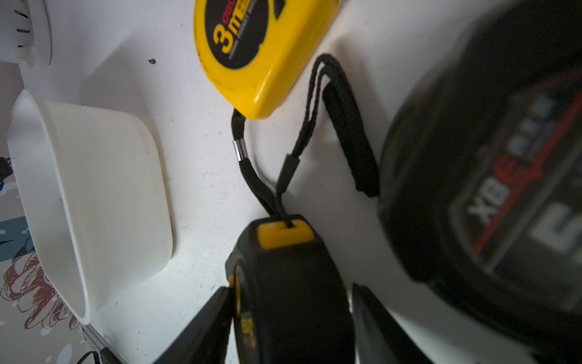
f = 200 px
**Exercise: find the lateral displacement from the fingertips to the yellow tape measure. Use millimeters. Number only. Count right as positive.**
-14

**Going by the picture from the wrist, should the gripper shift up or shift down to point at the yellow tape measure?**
up

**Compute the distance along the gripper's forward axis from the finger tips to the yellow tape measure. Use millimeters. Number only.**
33

